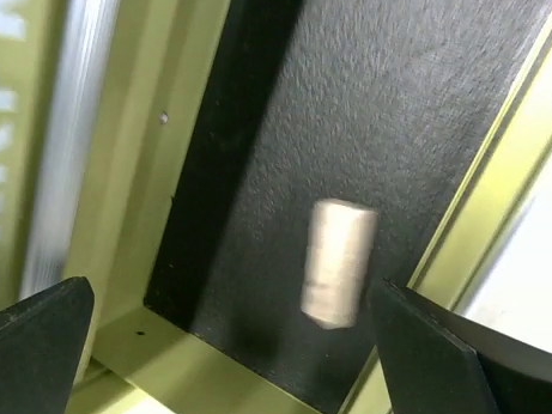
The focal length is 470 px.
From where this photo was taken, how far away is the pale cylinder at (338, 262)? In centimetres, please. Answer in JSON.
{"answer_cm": 22.8}
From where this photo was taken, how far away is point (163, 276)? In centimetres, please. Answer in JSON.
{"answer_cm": 27.4}
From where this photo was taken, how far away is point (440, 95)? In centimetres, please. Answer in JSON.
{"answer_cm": 20.3}
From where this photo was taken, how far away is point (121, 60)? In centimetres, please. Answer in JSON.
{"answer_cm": 15.3}
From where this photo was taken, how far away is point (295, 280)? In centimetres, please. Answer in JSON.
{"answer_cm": 24.5}
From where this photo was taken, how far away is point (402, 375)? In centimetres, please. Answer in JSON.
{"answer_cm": 12.0}
